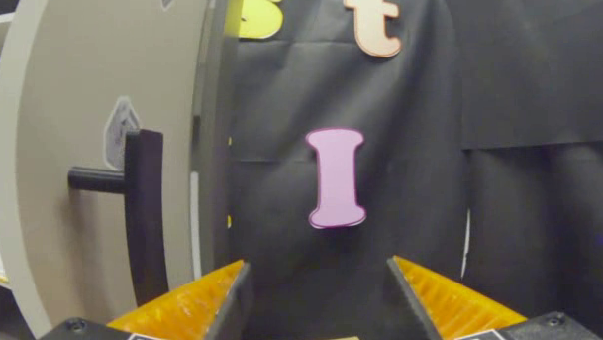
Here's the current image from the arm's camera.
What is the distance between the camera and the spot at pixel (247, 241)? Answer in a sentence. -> The spot at pixel (247, 241) appears at a camera distance of 831 millimetres.
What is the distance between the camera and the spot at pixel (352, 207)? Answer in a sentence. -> The spot at pixel (352, 207) appears at a camera distance of 854 millimetres.
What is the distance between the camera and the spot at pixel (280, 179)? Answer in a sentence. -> The spot at pixel (280, 179) appears at a camera distance of 838 millimetres.
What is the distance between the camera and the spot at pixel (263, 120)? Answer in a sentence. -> The spot at pixel (263, 120) appears at a camera distance of 832 millimetres.
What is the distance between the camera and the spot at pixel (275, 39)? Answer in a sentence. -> The spot at pixel (275, 39) appears at a camera distance of 838 millimetres.
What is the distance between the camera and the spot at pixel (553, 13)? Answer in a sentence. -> The spot at pixel (553, 13) appears at a camera distance of 520 millimetres.
